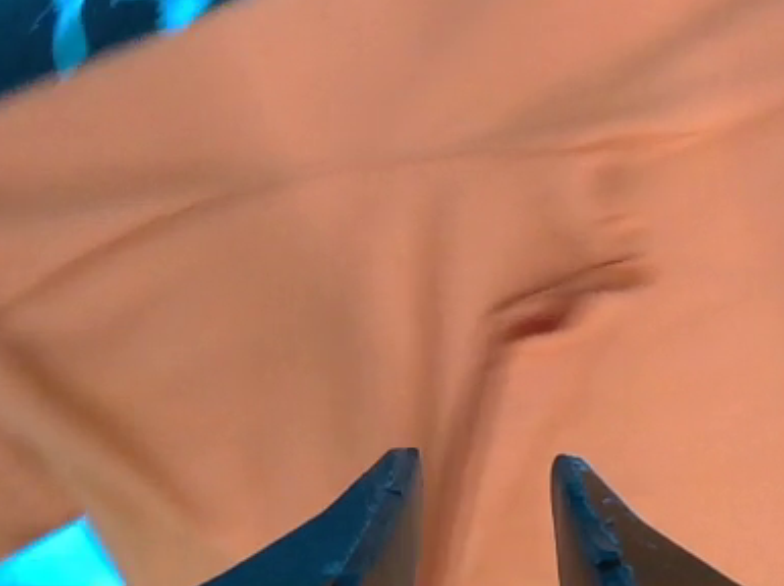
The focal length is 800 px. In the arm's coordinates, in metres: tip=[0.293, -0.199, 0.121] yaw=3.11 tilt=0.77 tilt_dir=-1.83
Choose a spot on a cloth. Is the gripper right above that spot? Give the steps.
Cloth: at (730, 192)
Spot straight below the gripper: (416, 392)
Gap right in the image ≈ 0.105 m
Gap up in the image ≈ 0.066 m
Image right, in the arm's axes = (cos(yaw), sin(yaw)) = (cos(3.11), sin(3.11)) = (-1.000, 0.032)
Image up, in the arm's axes = (-sin(yaw), cos(yaw)) = (-0.032, -1.000)
Move = gap right · image right + gap up · image up = 0.105 · (-1.000, 0.032) + 0.066 · (-0.032, -1.000) = (-0.107, -0.063) m
New position = tip + move = (0.293, -0.199) + (-0.107, -0.063) = (0.186, -0.262) m
Length of the move = √((-0.107)² + (-0.063)²) = 0.124 m
Lined up (within 0.02 m)? 0.124 ≥ 0.02, so no
